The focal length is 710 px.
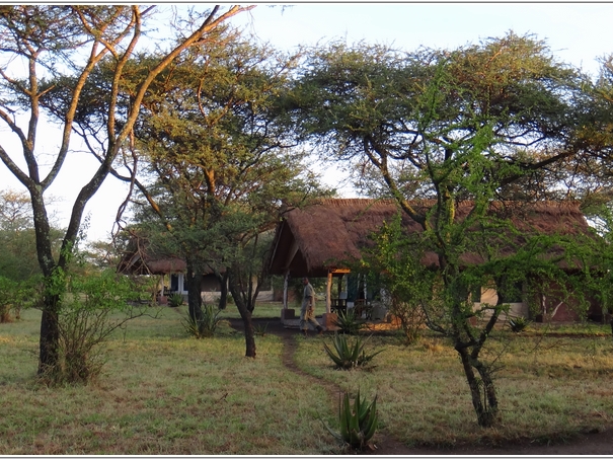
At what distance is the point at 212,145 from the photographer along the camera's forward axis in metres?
13.4

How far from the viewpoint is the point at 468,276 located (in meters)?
5.60

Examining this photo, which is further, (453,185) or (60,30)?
(60,30)

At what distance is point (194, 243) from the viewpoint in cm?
1276

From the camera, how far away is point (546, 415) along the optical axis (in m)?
6.56

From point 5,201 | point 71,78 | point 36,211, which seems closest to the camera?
point 36,211

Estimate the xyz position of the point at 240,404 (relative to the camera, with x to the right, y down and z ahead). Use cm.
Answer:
(-67, 179, 719)

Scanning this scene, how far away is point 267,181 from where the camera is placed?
568 inches

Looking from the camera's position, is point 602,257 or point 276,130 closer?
point 602,257

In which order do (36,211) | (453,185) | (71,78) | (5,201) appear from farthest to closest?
(5,201)
(71,78)
(36,211)
(453,185)

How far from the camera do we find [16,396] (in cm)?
739

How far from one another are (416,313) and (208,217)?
14.3 ft

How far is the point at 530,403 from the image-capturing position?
7165mm

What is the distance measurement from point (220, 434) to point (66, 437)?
126cm

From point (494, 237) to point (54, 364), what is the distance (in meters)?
5.14

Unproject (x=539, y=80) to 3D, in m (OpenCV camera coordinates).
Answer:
(4.51, -2.90, 13.87)

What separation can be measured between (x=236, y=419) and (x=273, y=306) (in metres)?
26.9

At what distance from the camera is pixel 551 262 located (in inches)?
220

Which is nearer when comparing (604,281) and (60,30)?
(604,281)

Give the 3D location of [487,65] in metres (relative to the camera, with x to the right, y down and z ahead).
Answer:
(3.40, -3.09, 13.41)

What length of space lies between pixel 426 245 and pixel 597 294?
4.77 ft

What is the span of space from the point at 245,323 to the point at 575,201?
9279 millimetres

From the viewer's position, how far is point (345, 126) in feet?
44.6
